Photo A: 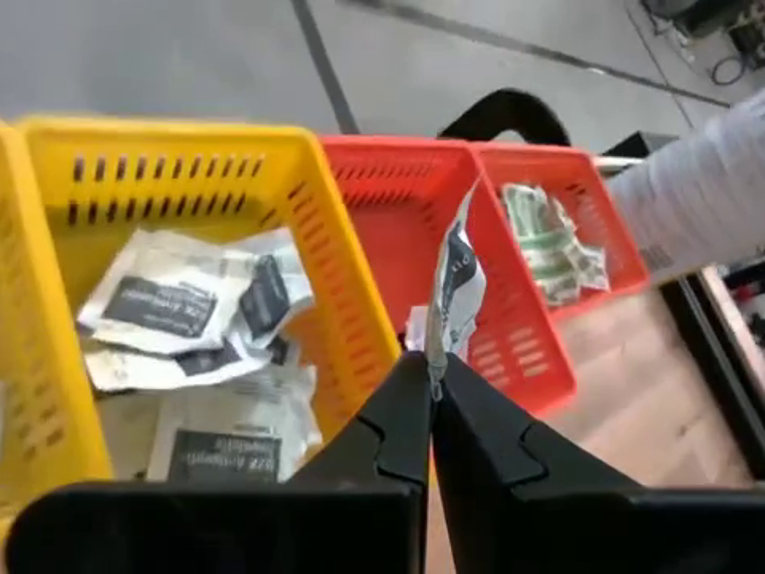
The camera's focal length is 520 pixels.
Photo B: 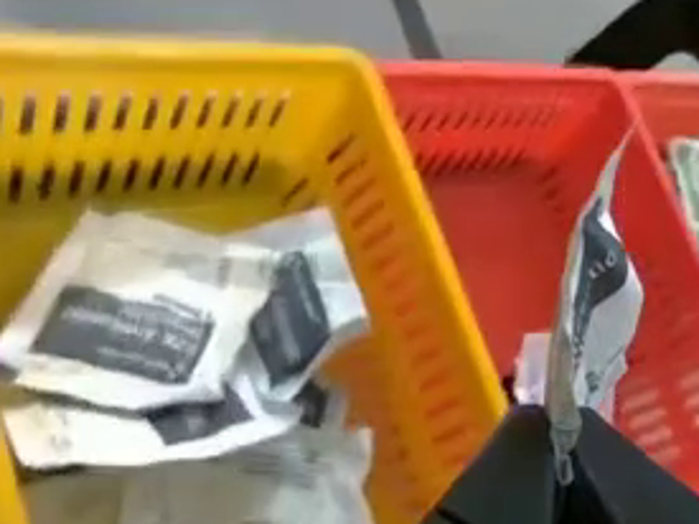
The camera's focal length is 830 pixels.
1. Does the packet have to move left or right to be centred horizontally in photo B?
right
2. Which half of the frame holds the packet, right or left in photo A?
left
